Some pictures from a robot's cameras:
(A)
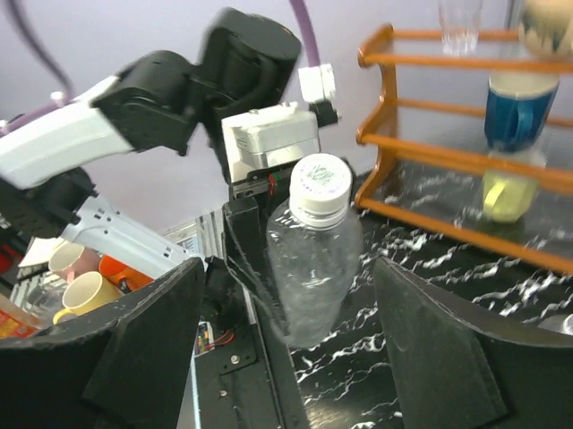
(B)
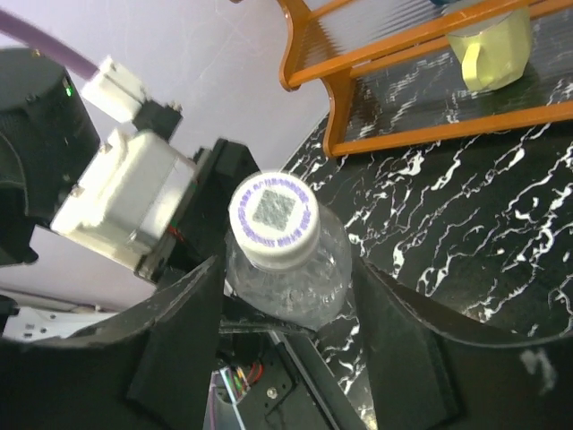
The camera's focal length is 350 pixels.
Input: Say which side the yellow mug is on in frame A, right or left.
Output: Left
